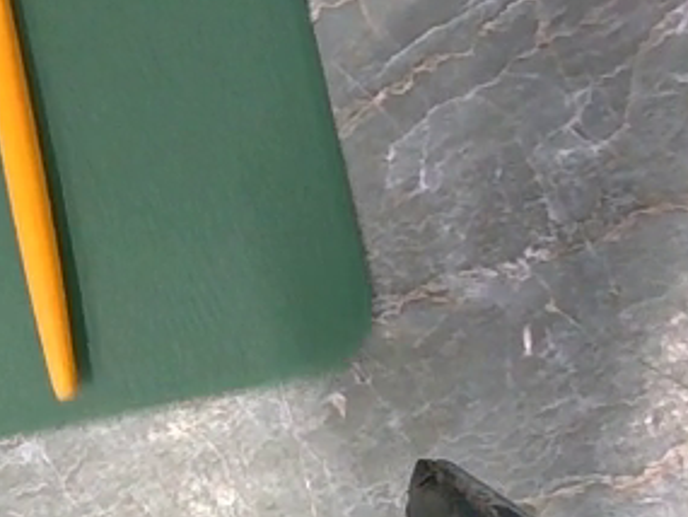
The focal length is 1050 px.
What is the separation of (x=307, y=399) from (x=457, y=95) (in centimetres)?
6.8

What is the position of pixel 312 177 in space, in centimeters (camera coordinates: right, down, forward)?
(-0.7, -1.6, 21.5)

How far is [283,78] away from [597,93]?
0.06 meters

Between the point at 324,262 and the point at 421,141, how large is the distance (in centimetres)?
3.0

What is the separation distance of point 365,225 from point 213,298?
3.5 cm

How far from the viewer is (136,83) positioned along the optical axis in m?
0.22

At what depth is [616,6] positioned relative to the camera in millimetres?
204

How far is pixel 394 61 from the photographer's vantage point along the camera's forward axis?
21.2 cm

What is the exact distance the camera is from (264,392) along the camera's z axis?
221 mm

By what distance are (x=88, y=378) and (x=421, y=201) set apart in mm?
82

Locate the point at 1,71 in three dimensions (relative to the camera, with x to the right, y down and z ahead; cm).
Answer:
(-7.3, -4.0, 22.0)

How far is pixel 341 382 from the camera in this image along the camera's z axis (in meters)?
0.22

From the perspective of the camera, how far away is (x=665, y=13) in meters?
0.20

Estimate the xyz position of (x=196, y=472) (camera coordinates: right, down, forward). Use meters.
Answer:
(-0.032, 0.047, 0.224)

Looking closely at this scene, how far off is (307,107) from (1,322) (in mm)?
85

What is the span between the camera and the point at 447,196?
0.21 m

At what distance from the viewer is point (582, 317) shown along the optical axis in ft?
0.68

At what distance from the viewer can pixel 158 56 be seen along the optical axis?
0.720 ft
